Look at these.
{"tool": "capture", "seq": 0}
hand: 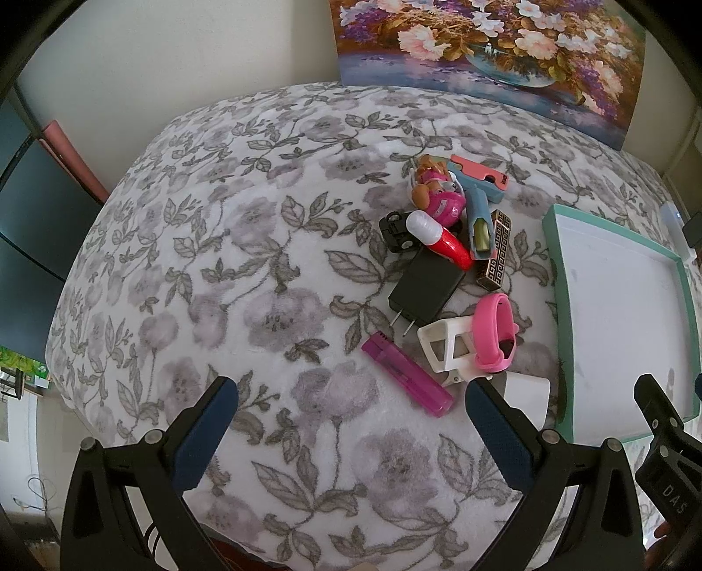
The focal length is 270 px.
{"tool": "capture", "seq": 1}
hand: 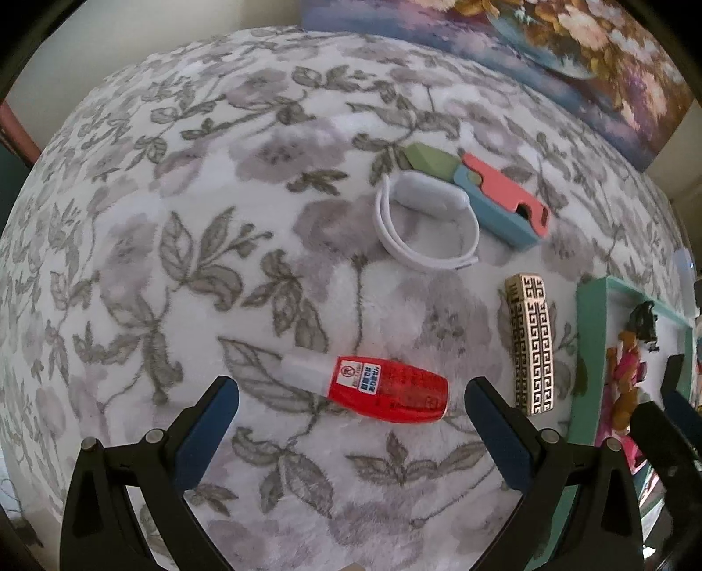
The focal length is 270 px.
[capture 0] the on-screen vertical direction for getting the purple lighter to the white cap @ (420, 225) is up
